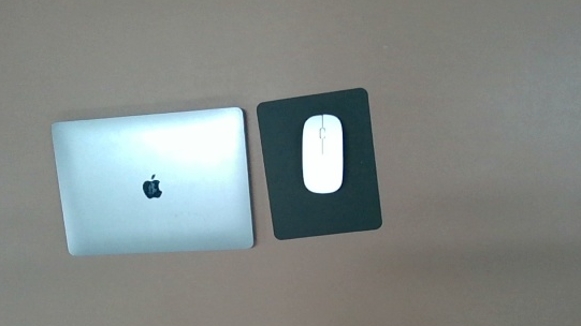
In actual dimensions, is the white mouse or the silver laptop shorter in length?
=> the white mouse
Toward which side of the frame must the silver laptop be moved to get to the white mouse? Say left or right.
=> right
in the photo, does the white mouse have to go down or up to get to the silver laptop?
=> down
